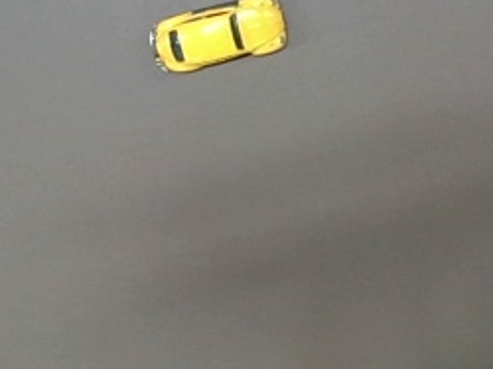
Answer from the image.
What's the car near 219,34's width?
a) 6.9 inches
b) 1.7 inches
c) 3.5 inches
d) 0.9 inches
b
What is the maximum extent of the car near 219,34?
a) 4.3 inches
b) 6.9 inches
a
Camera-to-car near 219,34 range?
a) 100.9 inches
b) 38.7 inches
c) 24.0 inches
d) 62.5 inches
c
